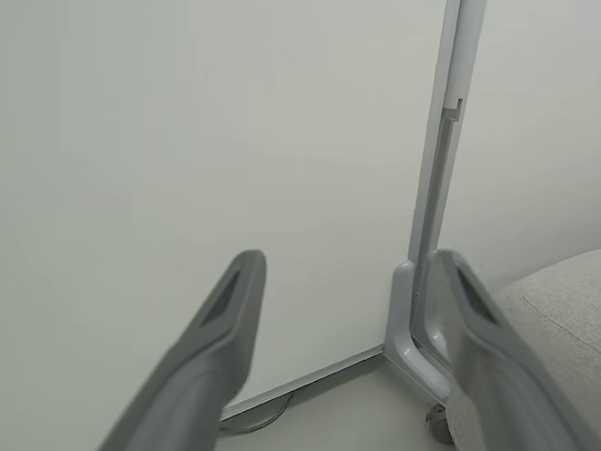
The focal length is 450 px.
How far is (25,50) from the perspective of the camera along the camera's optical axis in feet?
1.281

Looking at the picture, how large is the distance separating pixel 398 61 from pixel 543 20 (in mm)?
290

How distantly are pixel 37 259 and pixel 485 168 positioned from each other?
63.3 centimetres

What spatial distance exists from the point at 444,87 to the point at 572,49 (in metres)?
0.296

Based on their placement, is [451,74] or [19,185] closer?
[19,185]

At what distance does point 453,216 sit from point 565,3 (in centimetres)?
38.5

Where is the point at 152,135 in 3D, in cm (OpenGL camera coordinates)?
(-14.4, 8.9, -46.1)

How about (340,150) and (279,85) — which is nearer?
(279,85)

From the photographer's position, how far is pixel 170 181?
487mm

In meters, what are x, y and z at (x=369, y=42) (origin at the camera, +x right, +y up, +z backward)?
(0.083, 0.220, -0.530)

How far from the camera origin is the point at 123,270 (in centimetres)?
50.0

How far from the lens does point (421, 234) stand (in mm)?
706

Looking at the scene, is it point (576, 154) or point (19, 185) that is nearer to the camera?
point (19, 185)

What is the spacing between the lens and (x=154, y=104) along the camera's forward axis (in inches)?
17.78

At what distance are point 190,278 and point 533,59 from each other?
0.612 meters

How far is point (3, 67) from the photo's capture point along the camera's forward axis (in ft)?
1.275

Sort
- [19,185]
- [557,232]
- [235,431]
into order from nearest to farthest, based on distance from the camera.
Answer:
[19,185]
[235,431]
[557,232]

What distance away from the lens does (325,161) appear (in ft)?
1.860

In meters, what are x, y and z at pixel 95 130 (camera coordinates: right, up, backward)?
(-0.186, 0.088, -0.438)

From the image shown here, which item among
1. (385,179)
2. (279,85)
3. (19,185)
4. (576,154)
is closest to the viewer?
(19,185)

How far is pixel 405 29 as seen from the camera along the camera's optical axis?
1.789 feet

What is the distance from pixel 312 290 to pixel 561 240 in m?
0.644

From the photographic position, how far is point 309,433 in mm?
697
